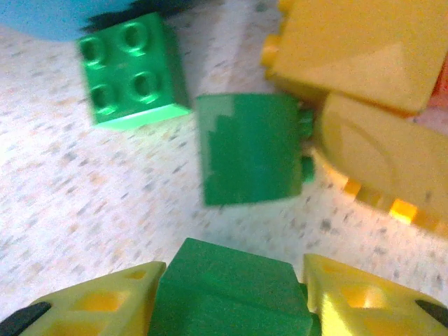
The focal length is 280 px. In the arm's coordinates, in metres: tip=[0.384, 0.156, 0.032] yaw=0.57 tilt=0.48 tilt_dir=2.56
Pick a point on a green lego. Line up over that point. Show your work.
Green lego: at (231, 294)
Spot straight below the gripper: (229, 272)
Error right in the image ≈ 0.005 m
Error up in the image ≈ 0.003 m
Image right, in the arm's axes = (cos(yaw), sin(yaw)) = (cos(0.57), sin(0.57)) = (0.842, 0.540)
Image up, in the arm's axes = (-sin(yaw), cos(yaw)) = (-0.540, 0.842)
Move = error right * image right + error up * image up = 0.005 * (0.842, 0.540) + 0.003 * (-0.540, 0.842) = (0.003, 0.005) m
Goal = tip + move = (0.384, 0.156) + (0.003, 0.005) = (0.387, 0.161) m
Distance to move = sqrt(0.003^2 + 0.005^2) = 0.006 m
Lined up before the move (within 0.02 m)? 0.006 < 0.02, so yes
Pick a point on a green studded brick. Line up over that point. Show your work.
Green studded brick: at (133, 70)
Spot straight below the gripper: (229, 272)
Error right in the image ≈ -0.030 m
Error up in the image ≈ 0.068 m
Image right, in the arm's axes = (cos(yaw), sin(yaw)) = (cos(0.57), sin(0.57)) = (0.842, 0.540)
Image up, in the arm's axes = (-sin(yaw), cos(yaw)) = (-0.540, 0.842)
Move = error right * image right + error up * image up = -0.030 * (0.842, 0.540) + 0.068 * (-0.540, 0.842) = (-0.062, 0.041) m
Goal = tip + move = (0.384, 0.156) + (-0.062, 0.041) = (0.322, 0.197) m
Distance to move = sqrt((-0.062)^2 + 0.041^2) = 0.074 m
Lined up before the move (within 0.02 m)? 0.074 >= 0.02, so no
